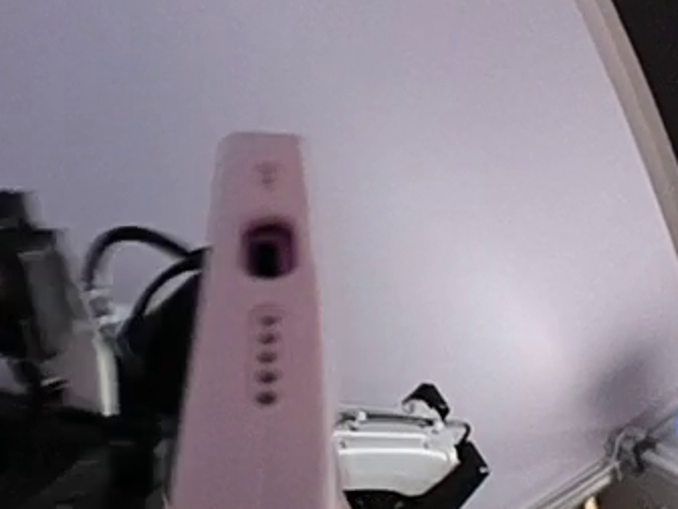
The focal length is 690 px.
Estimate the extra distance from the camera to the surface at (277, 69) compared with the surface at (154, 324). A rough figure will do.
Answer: Depth difference is 0.50 meters.
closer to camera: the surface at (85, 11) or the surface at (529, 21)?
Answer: The surface at (85, 11), by the look of it.
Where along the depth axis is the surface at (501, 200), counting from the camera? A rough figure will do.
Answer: 0.88 meters from the camera.
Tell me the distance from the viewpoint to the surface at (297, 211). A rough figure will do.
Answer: 0.09 meters from the camera.
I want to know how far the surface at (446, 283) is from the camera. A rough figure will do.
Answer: I'd say 0.87 meters.
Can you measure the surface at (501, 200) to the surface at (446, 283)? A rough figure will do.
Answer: It comes to 0.13 meters.
